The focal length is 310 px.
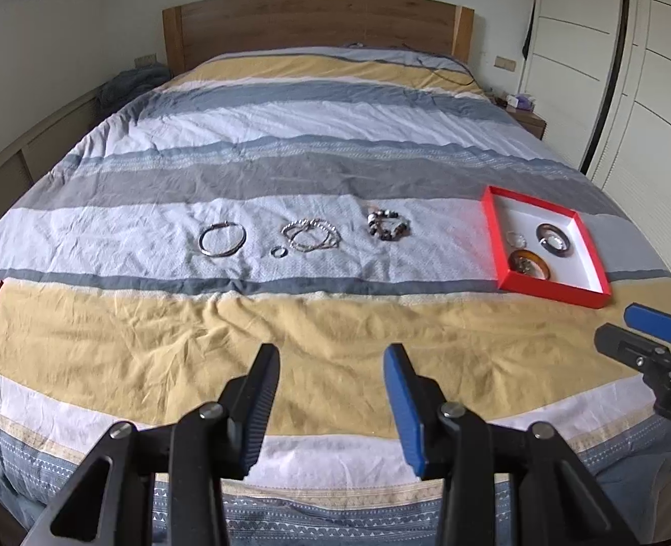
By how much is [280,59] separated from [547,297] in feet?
4.753

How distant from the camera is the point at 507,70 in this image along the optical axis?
61.92 inches

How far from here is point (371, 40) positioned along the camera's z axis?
1.433 metres

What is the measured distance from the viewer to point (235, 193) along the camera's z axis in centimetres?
51.3

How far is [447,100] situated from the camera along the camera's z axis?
109.2 cm

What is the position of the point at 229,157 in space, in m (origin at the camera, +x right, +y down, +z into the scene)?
(-0.225, -0.246, 0.611)

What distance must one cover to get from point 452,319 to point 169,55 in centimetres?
205.6

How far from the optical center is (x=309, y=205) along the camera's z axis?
0.486 m

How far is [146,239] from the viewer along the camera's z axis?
41.8cm

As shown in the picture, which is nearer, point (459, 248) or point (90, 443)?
point (90, 443)

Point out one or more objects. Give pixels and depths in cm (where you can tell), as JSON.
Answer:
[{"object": "red box", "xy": [552, 293], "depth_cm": 36.6}, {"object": "wooden headboard", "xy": [316, 23], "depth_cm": 134.8}, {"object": "striped bedspread", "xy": [286, 334], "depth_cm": 32.3}, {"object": "silver chain bracelet", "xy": [311, 235]}, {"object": "silver bangle", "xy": [221, 238]}, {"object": "dark beaded bracelet", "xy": [388, 226]}]

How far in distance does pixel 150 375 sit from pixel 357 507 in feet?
0.790

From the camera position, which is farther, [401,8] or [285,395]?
[401,8]

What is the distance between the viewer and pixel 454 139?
0.732 meters

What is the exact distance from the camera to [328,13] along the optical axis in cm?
130.8

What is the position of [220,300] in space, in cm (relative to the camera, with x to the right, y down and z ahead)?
(-13.7, 3.2, 35.5)

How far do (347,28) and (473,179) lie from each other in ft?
4.764

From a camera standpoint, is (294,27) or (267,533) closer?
(267,533)
